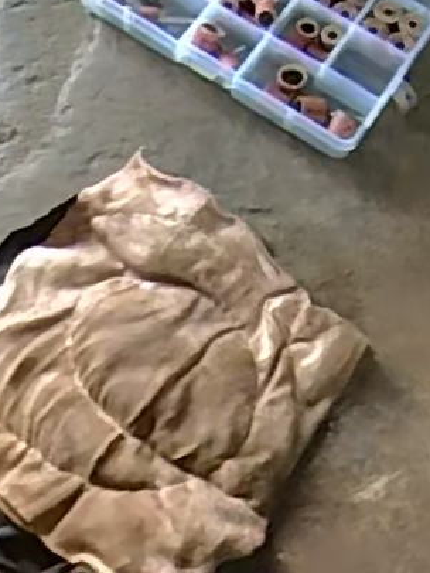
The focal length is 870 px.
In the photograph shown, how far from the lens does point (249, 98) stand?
43.5 cm

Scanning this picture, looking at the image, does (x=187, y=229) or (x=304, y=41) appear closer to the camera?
(x=187, y=229)

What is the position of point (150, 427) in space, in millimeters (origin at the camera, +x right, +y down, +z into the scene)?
(-28, 60, 381)

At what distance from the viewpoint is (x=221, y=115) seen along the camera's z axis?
1.449ft

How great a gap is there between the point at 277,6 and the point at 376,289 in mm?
156

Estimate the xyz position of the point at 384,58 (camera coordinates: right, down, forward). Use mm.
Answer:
(88, -118, 441)

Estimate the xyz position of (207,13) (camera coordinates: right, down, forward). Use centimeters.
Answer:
(-0.4, -14.2, 43.8)

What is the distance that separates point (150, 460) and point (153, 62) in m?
0.203

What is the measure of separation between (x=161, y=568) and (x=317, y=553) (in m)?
0.068

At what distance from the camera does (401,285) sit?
42.3cm

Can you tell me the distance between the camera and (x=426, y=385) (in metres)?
0.409

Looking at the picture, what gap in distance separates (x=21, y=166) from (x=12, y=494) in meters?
0.161

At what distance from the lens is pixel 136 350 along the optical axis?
15.12 inches

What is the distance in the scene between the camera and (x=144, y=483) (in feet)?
1.236

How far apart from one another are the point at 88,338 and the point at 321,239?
12.2 cm

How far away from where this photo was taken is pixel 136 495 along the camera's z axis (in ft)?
1.222

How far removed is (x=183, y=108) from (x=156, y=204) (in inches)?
2.53

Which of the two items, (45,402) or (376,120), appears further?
(376,120)

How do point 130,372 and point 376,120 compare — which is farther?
point 376,120

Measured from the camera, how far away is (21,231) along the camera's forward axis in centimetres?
40.9

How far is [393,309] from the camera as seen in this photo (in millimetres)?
419
